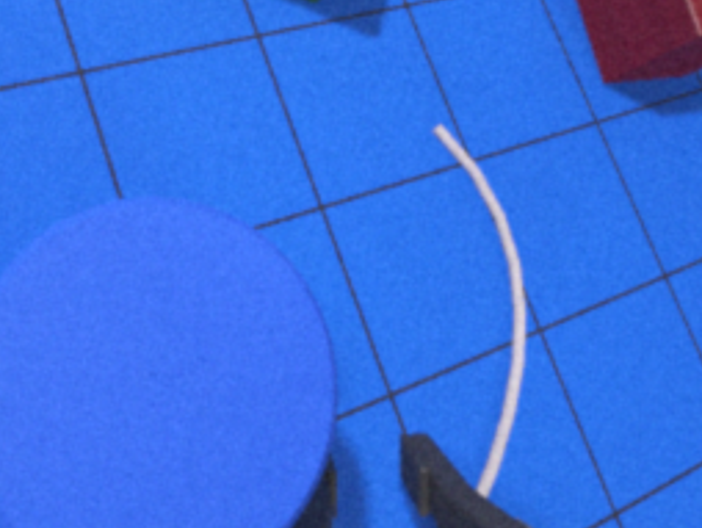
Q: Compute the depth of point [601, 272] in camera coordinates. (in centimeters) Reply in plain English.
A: Roughly 23.6 cm from the viewpoint.
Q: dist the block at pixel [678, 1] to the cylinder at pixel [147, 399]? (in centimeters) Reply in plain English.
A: Straight line: 20.4 cm.
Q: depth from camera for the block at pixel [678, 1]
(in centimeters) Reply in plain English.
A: 22.3 cm or so.
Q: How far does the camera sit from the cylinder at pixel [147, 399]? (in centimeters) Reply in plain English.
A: It's about 8.7 cm away.
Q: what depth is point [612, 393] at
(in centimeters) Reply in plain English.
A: I'd say 23.0 cm.
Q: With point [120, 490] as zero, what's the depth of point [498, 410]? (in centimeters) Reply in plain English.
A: Around 12.8 cm, I think.
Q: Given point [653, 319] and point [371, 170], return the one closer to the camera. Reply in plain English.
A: Should be point [371, 170].
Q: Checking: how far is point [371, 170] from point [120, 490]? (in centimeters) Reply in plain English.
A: Just about 13.8 cm.
